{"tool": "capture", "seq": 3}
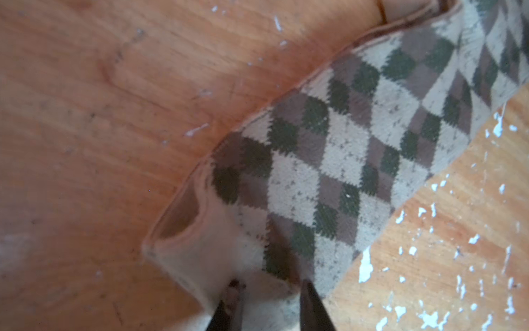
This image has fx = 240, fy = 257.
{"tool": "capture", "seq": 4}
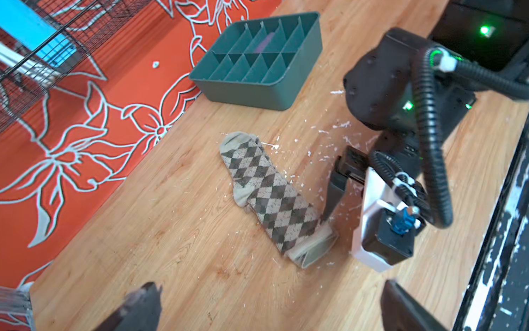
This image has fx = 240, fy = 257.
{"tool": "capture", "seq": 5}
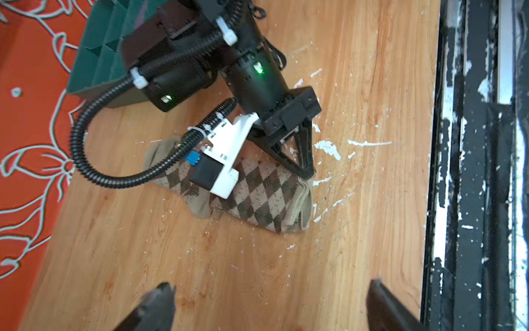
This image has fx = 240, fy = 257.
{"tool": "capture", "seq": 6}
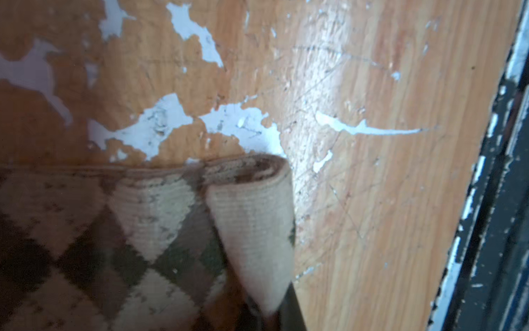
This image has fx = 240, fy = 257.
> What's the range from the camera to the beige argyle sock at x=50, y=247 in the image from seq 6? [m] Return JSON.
{"value_m": 0.075}
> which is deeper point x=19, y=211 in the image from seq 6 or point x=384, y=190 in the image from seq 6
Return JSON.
{"value": "point x=384, y=190 in the image from seq 6"}
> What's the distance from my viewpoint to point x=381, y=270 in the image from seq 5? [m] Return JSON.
{"value_m": 0.256}
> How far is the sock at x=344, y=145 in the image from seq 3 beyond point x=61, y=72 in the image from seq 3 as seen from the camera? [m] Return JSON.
{"value_m": 0.026}
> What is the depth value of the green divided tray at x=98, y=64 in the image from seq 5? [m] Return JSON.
{"value_m": 0.545}
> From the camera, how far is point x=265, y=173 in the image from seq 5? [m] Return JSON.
{"value_m": 0.340}
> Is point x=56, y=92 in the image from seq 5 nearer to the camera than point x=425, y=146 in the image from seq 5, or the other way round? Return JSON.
{"value": "point x=425, y=146 in the image from seq 5"}
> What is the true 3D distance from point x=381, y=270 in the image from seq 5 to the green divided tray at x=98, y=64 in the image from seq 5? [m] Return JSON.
{"value_m": 0.670}
